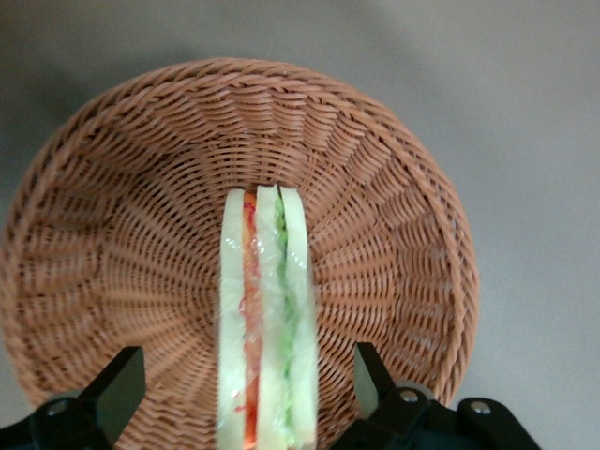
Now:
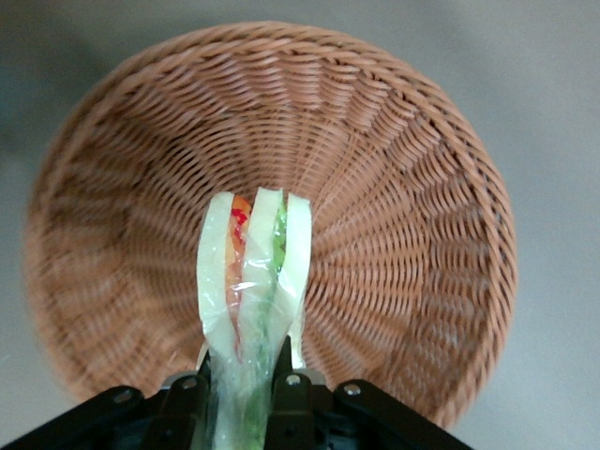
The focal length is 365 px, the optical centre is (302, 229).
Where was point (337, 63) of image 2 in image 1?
[285, 91]
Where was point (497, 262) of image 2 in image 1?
[457, 266]
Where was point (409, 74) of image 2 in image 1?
[354, 96]
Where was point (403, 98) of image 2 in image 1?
[351, 119]
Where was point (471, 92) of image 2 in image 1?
[420, 104]
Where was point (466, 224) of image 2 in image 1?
[426, 231]
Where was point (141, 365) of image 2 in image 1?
hidden
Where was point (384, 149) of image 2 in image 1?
[343, 166]
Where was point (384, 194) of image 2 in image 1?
[348, 209]
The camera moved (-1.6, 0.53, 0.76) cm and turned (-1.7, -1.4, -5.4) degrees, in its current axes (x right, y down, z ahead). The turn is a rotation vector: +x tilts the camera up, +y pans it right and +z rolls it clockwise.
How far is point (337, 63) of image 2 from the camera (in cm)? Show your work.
Same point in image 1: (285, 91)
Lens distortion: small
Without the rotation = (285, 91) rotated by (1.7, 1.4, 5.4) degrees = (307, 78)
Shift in x = 307 − 337 = -30 px
Pixels from centre = 307 − 302 = 5 px
Depth = (focal length × move right − pixels from centre × move ahead) / shift = (365 × (-1.6) − 5 × 0.76) / (-30) = (-584 − 3.8) / (-30) = -587.8 / (-30) = 19.6 cm
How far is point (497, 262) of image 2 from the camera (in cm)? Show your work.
Same point in image 1: (457, 266)
Lens distortion: small
Without the rotation = (457, 266) rotated by (1.7, 1.4, 5.4) degrees = (463, 270)
Shift in x = 463 − 497 = -34 px
Pixels from centre = 463 − 302 = 161 px
Depth = (focal length × move right − pixels from centre × move ahead) / shift = (365 × (-1.6) − 161 × 0.76) / (-34) = (-584 − 122.36) / (-34) = -706.36 / (-34) = 20.8 cm
